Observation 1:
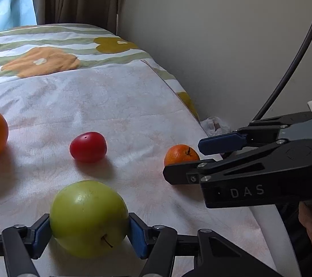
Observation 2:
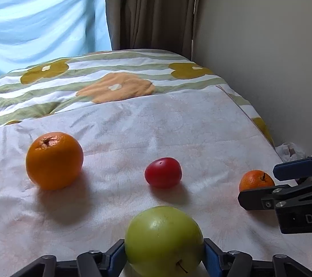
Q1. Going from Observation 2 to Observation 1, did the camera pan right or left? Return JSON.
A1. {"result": "right"}

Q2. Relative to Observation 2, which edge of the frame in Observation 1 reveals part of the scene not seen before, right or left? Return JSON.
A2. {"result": "right"}

